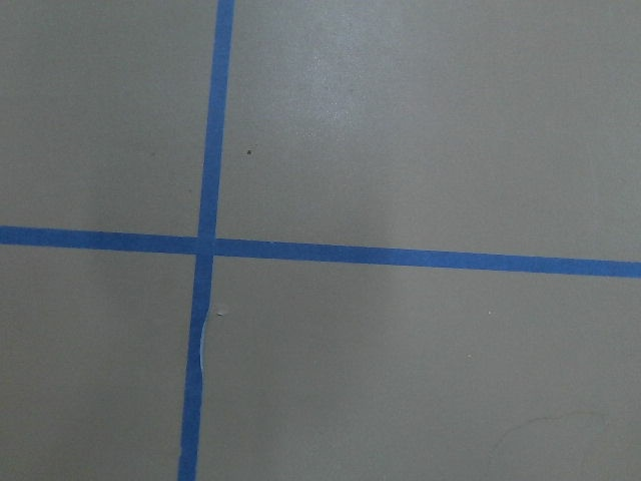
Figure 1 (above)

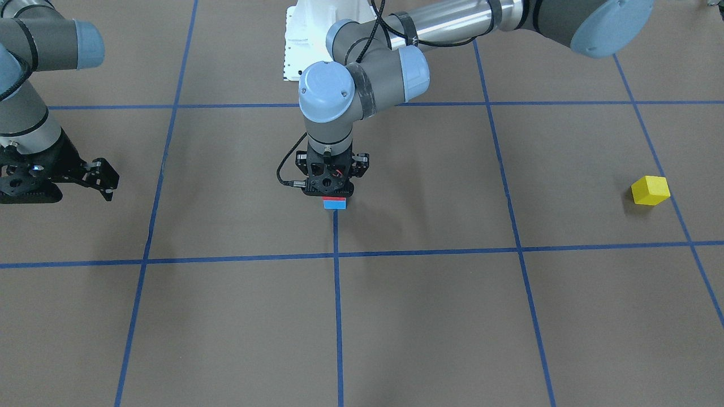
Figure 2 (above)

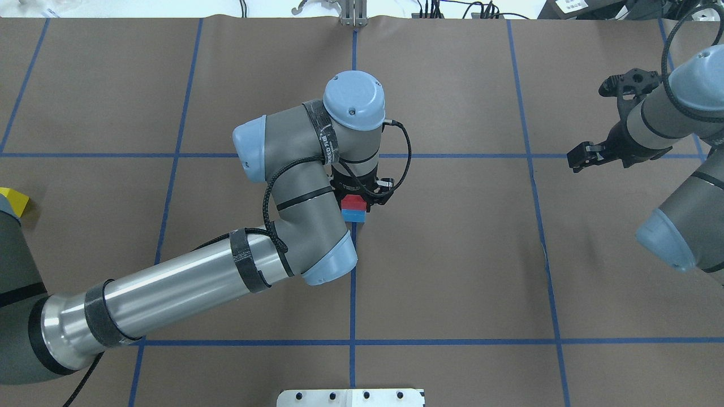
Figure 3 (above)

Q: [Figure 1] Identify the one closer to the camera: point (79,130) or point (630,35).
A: Point (79,130)
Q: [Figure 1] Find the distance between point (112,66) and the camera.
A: 10.6 inches
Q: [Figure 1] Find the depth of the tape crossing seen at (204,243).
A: 10.5 inches
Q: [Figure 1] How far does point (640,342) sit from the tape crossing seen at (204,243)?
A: 11.0 inches
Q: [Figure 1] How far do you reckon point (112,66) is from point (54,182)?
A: 3.0 inches
